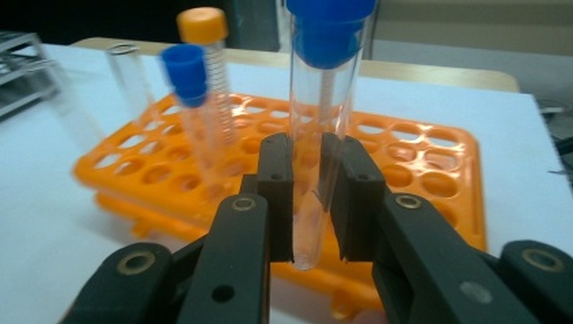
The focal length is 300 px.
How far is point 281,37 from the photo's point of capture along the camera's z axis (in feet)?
7.263

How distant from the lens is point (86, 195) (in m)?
0.243

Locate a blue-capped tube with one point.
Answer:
(318, 127)

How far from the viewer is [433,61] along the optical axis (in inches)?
69.79

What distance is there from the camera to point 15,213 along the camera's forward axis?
0.767ft

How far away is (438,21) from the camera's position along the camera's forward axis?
4.231 feet

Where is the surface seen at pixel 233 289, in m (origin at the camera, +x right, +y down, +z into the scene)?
(-0.009, 0.021, 0.049)

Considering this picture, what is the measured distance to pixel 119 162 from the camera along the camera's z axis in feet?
0.630

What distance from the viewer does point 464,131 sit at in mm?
192

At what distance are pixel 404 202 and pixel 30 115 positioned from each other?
1.450 ft

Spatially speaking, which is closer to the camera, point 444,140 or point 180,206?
point 180,206

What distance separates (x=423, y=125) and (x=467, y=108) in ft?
0.442

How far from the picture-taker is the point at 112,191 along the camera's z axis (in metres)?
0.181

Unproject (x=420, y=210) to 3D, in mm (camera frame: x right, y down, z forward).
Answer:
(33, 12, 72)

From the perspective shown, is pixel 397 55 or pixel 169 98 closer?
pixel 169 98

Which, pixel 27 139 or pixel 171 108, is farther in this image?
pixel 27 139

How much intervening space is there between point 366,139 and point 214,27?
0.370ft

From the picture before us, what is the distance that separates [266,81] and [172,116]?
171 millimetres
